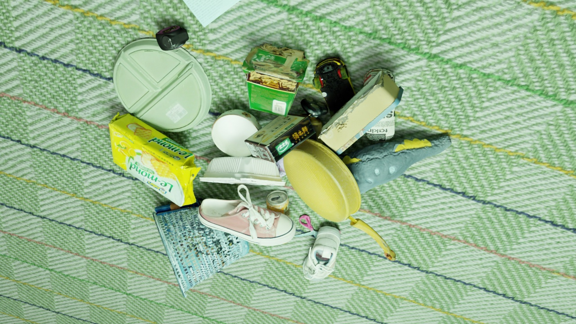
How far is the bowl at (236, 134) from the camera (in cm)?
93.4
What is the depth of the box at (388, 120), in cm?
84.9
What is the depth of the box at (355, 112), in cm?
79.5
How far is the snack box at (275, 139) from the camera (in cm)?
84.8
